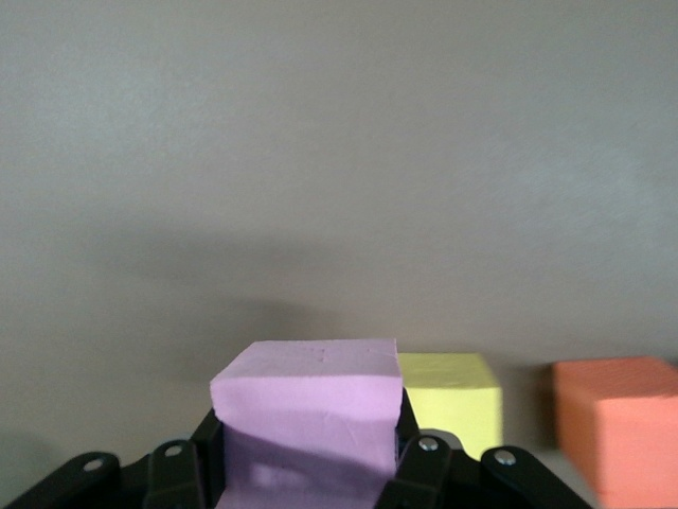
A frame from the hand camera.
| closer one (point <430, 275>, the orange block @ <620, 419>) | the orange block @ <620, 419> |
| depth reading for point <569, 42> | 10.0 inches |
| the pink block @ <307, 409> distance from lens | 4.8 inches |
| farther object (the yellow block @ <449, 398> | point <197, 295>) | point <197, 295> |
